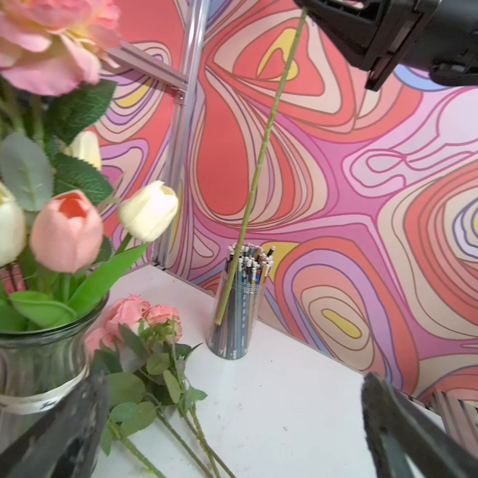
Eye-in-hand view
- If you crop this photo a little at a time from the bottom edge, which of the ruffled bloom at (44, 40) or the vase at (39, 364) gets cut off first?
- the vase
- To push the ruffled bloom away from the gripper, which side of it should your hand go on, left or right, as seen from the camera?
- right
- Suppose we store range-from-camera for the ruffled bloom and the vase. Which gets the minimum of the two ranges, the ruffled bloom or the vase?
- the ruffled bloom
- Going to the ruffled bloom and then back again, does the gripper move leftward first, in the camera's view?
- yes
